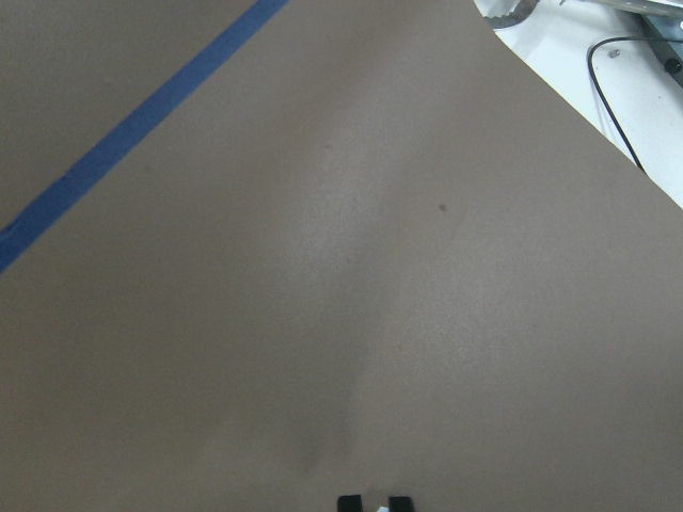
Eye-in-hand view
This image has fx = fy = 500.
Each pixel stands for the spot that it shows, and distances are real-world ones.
Kindly provide the distance between the point at (131, 404) and the point at (6, 165). Round it. -> 0.09 m
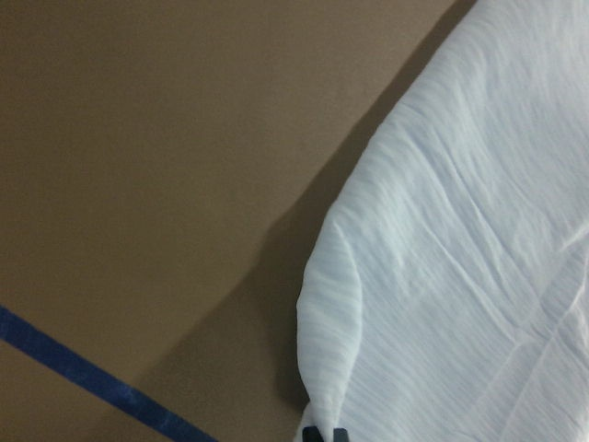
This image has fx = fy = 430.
Kindly provide the distance between the point at (42, 380) and the point at (422, 194). Round it. -> 0.19 m
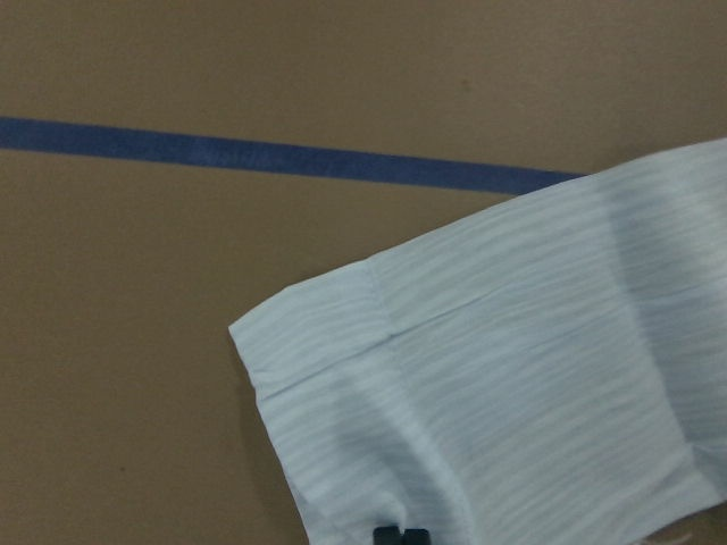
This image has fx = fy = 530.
Kindly provide the distance between the point at (118, 366) and the point at (194, 522). Round it. -> 0.05 m
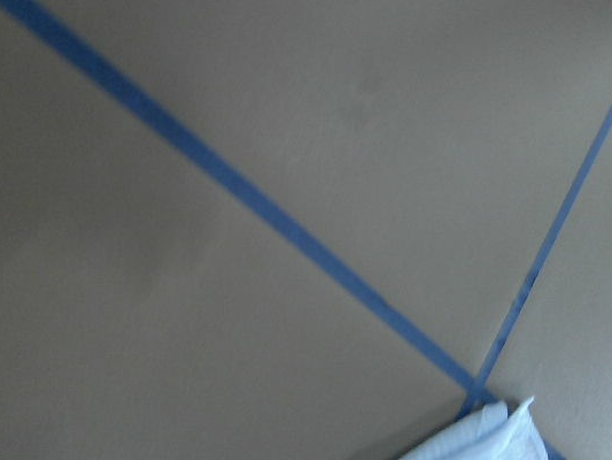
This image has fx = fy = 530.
Kindly provide the distance between the point at (339, 438) and the point at (260, 255). Round it. -> 0.11 m
